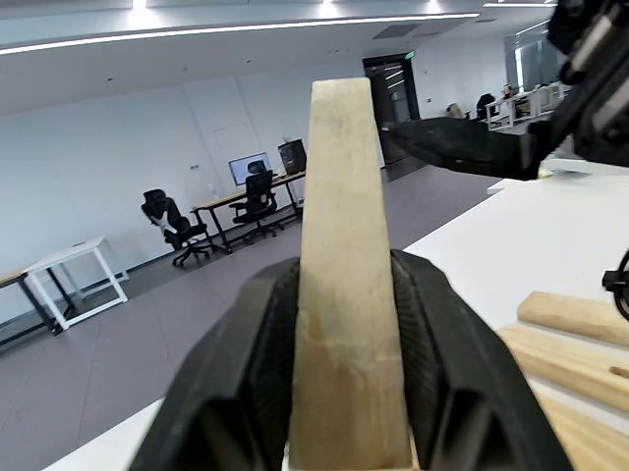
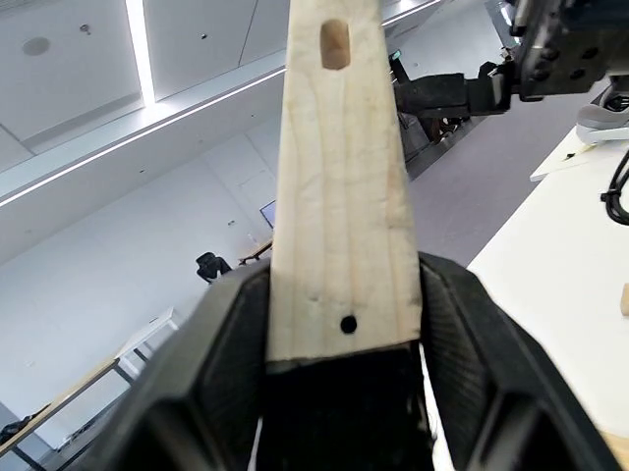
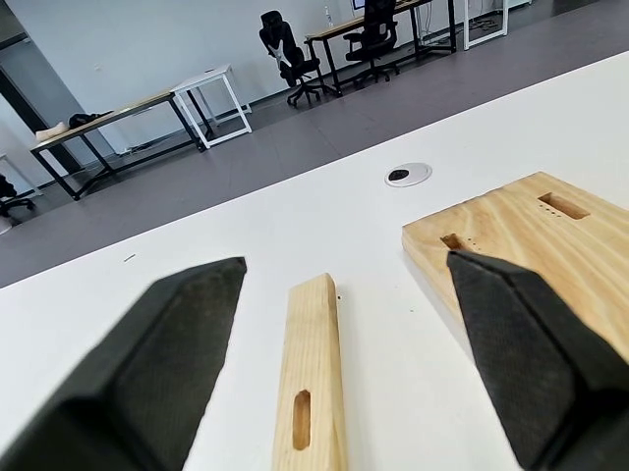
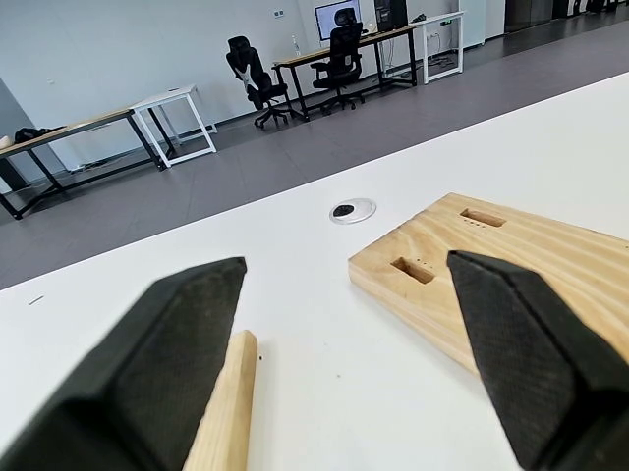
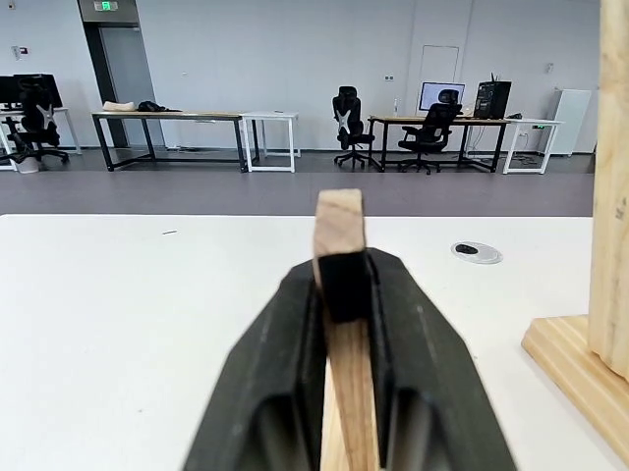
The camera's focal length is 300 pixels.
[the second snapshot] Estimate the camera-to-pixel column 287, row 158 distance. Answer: 89 mm
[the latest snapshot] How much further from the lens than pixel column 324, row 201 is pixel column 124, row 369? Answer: 115 mm
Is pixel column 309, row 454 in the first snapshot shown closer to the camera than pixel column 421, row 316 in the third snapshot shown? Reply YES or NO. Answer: YES
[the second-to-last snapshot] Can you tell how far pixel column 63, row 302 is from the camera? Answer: 364 mm
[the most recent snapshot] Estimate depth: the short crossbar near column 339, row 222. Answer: 78 mm
